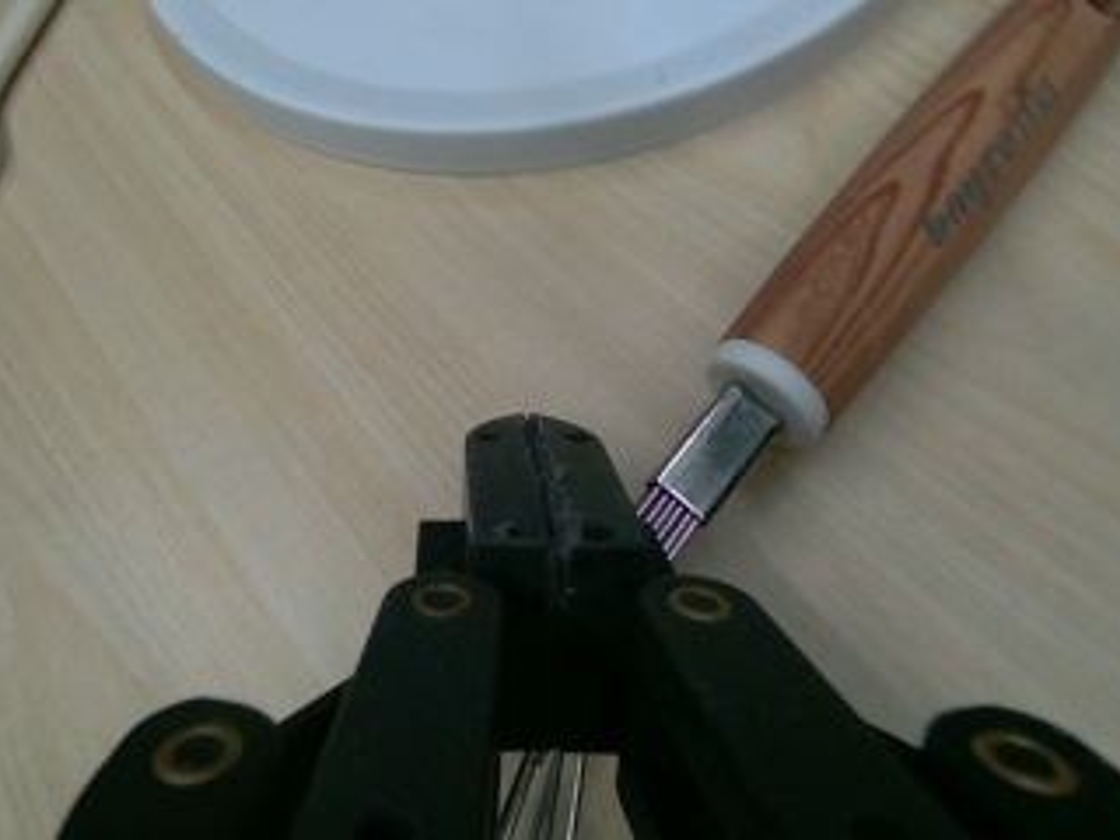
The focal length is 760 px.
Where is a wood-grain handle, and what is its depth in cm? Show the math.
Location: (908, 218)
Edges: (878, 148), (984, 234)
Size in the image = √((984 − 878)² + (234 − 148)²) = 136 px
True size ≈ 2.2 cm
Distance from the camera = focal length × true size / size in the image = 760 × 2.2 / 136 = 12.3 cm
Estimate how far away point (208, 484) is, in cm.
14.6
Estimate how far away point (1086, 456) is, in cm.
11.9
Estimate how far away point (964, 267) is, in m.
0.134
